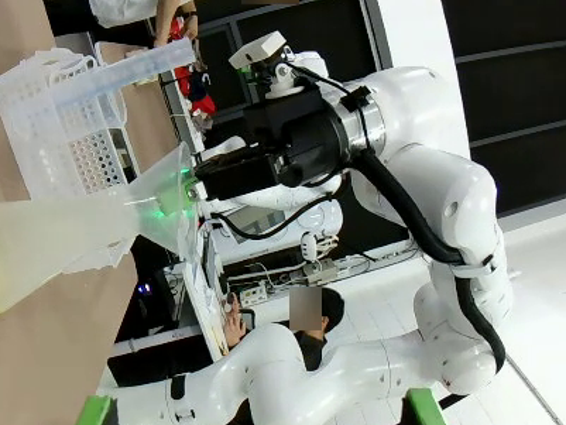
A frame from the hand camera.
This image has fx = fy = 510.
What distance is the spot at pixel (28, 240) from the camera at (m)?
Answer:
Around 0.394 m
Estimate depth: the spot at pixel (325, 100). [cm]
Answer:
Around 49.3 cm
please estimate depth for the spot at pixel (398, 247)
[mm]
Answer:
Around 5167 mm
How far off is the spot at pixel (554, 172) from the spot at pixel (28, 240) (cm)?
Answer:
Around 574.2 cm
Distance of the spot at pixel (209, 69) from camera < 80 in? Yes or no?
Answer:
No
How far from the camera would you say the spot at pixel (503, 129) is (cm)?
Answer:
Around 484.9 cm
